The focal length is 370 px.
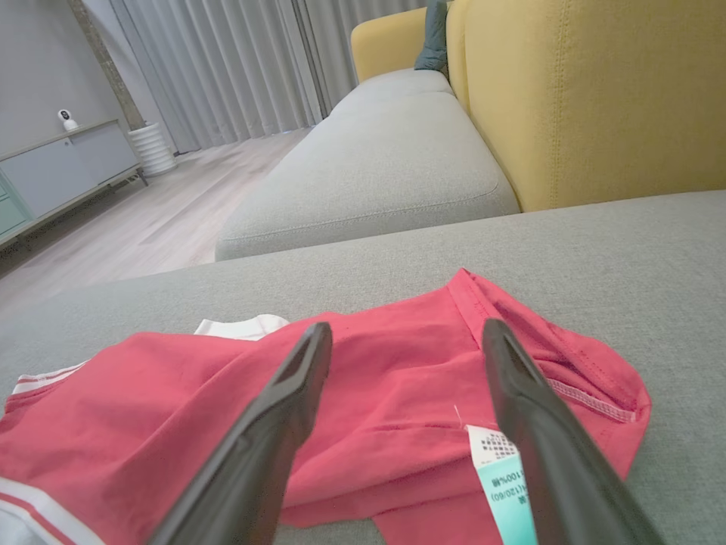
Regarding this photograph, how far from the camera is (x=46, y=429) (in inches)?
9.91

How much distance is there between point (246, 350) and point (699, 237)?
38.1 cm

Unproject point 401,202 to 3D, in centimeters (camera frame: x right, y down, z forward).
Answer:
(6.6, -11.6, 62.9)

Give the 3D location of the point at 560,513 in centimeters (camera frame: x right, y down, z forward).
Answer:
(3.3, 4.0, 5.5)

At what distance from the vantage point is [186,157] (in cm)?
386.7

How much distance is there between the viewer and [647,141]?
1.485 ft

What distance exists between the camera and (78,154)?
2.521m

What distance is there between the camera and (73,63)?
297.0 cm

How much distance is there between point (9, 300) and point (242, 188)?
1.204 metres

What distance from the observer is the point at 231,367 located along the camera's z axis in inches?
8.06

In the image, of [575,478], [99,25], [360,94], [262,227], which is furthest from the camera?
[99,25]

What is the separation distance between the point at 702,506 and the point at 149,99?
14.743ft

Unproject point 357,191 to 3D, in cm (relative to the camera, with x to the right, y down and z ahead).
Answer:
(-0.9, -14.3, 67.9)

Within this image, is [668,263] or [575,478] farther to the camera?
[668,263]

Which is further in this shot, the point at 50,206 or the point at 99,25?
the point at 99,25

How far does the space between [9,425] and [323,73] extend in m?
3.770

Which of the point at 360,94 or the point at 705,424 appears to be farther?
the point at 360,94

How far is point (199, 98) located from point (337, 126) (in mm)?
3141

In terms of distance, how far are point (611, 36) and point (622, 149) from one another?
13.3cm

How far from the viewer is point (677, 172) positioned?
46.5cm

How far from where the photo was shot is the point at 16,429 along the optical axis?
260 mm

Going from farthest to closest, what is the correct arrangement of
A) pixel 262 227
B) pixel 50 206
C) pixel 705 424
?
pixel 50 206
pixel 262 227
pixel 705 424

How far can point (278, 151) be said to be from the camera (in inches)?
120.85
